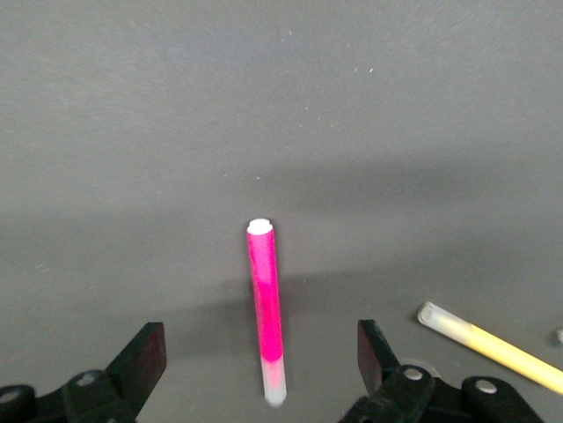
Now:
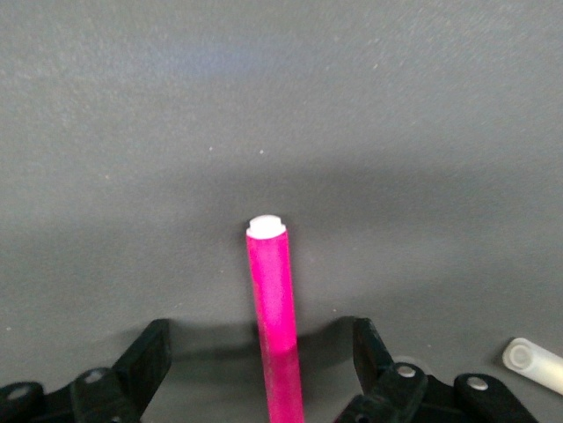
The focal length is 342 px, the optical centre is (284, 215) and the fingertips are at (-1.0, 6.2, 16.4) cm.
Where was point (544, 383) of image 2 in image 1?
[441, 331]
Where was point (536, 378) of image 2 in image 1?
[436, 328]
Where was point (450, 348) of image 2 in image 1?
[383, 309]
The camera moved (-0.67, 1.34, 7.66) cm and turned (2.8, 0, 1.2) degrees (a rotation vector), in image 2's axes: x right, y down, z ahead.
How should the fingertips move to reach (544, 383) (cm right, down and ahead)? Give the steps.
Match in image 1: (441, 331)
Lens distortion: small
With the camera's turn undone = (441, 331) rotated by (-2.8, 0, -1.2) degrees = (446, 347)
Disparity in x = 446 - 544 = -98 px
Pixels from centre = 446 - 284 = 162 px
Depth = (focal length × move right - pixels from centre × move ahead) / disparity = (342 × (-0.67) - 162 × 7.66) / (-98) = (-229.14 - 1240.92) / (-98) = -1470.06 / (-98) = 15.0 cm
Right of the camera = (x - centre x) × depth / focal length = (544 - 284) × 15.0 / 342 = 11.4 cm
Down from the camera = (y - centre y) × depth / focal length = (383 - 215) × 15.0 / 342 = 7.4 cm
Offset = (right, down, depth) - fingertips = (11.4, 7.4, 15.0) - (-1.0, 6.2, 16.4) = (12.4, 1.2, -1.4) cm
Would the fingertips close on that exact spot? no
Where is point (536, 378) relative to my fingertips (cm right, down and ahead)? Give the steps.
Match in image 1: (436, 328)
Lens distortion: small
With the camera's turn undone = (436, 328) rotated by (-2.8, 0, -1.2) degrees = (441, 344)
Disparity in x = 441 - 536 = -95 px
Pixels from centre = 441 - 284 = 157 px
Depth = (focal length × move right - pixels from centre × move ahead) / disparity = (342 × (-0.67) - 157 × 7.66) / (-95) = (-229.14 - 1202.62) / (-95) = -1431.76 / (-95) = 15.1 cm
Right of the camera = (x - centre x) × depth / focal length = (536 - 284) × 15.1 / 342 = 11.1 cm
Down from the camera = (y - centre y) × depth / focal length = (378 - 215) × 15.1 / 342 = 7.2 cm
Offset = (right, down, depth) - fingertips = (11.1, 7.2, 15.1) - (-1.0, 6.2, 16.4) = (12.1, 1.0, -1.3) cm
Would the fingertips close on that exact spot? no
